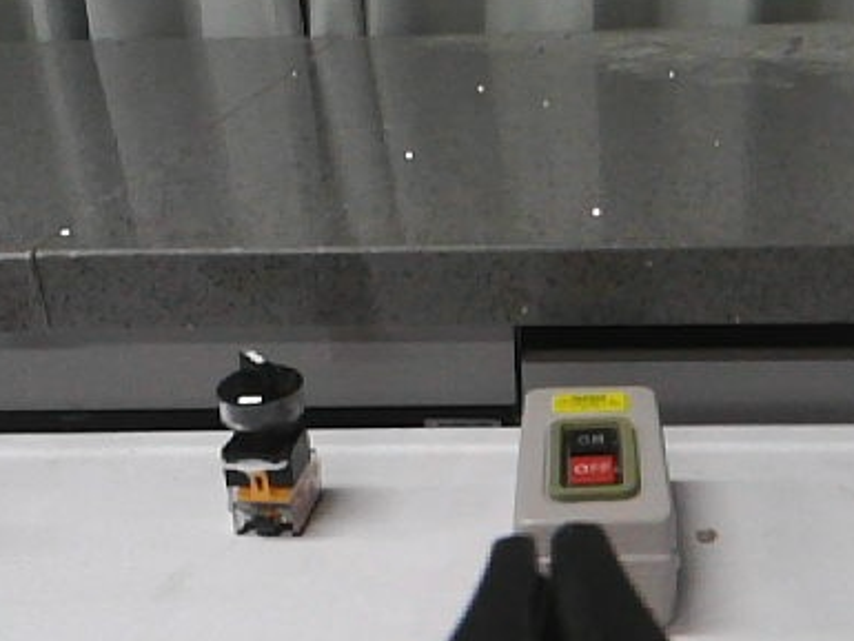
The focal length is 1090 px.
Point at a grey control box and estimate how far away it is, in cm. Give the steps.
Location: (593, 464)
Opposite edges: (515, 505), (673, 505)
Apparent size = 673 - 515 = 158 px
Actual size ≈ 5.6 cm
Depth = focal length × actual size / apparent size = 1090 × 5.6 / 158 = 38.6 cm
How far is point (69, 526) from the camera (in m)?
0.47
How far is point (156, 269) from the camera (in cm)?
50.9
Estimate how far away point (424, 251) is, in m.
0.50
